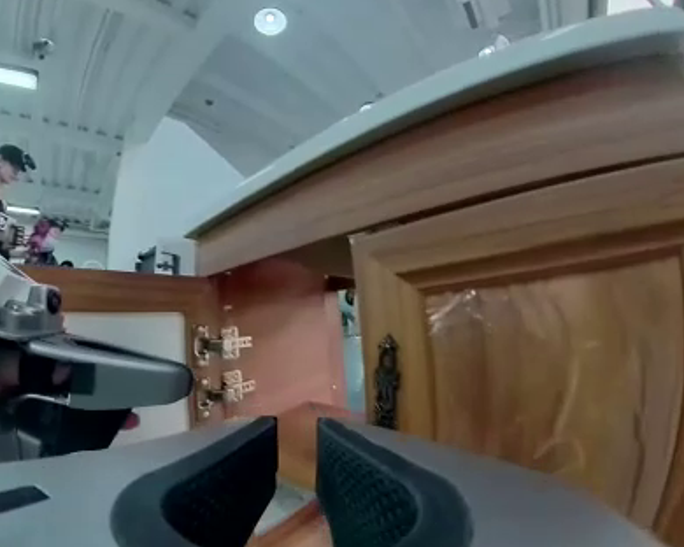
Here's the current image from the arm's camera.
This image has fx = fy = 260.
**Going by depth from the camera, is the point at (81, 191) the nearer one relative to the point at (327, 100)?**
yep

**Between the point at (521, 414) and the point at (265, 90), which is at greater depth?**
the point at (265, 90)

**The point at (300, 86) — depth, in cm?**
578 centimetres

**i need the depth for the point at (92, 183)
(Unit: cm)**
311 centimetres

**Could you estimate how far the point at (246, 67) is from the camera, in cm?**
485 centimetres

